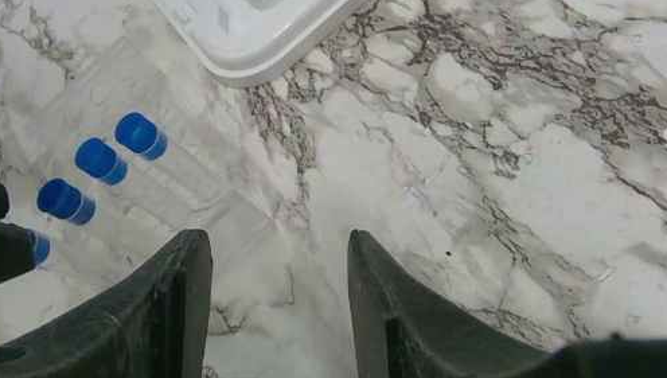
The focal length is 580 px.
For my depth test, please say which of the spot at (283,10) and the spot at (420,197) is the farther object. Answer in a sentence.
The spot at (283,10) is more distant.

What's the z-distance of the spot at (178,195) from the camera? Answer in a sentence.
It's roughly 0.283 m from the lens.

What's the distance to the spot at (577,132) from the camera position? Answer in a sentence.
It's about 0.233 m away.

